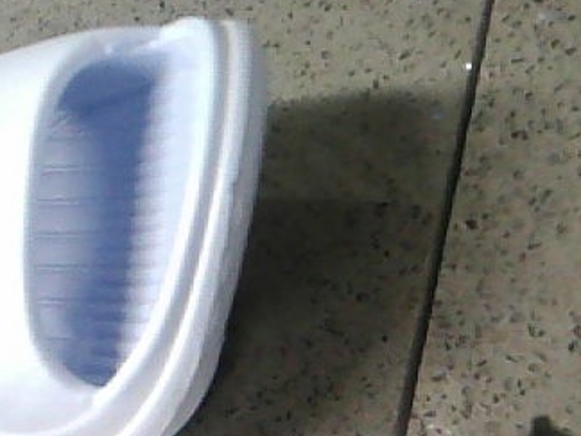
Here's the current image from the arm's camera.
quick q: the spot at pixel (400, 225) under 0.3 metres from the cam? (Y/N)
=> Y
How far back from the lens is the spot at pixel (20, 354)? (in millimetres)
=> 175 millimetres
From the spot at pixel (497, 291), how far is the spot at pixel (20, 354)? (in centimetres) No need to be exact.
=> 11 centimetres
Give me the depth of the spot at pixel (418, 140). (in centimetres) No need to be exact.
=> 24 centimetres
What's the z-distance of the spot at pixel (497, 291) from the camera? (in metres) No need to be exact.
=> 0.21 metres
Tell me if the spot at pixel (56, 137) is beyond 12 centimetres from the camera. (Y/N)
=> Y
